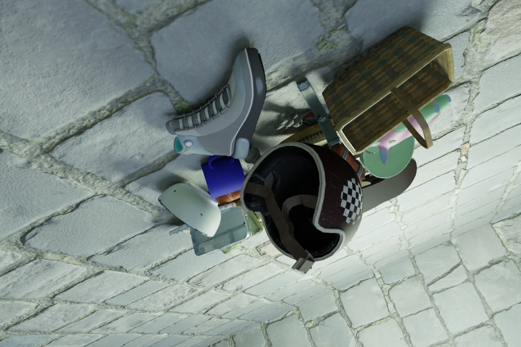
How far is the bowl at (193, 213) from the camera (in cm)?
101.6
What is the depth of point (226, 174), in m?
0.945
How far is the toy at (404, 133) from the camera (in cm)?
100.9
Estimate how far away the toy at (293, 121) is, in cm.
94.5
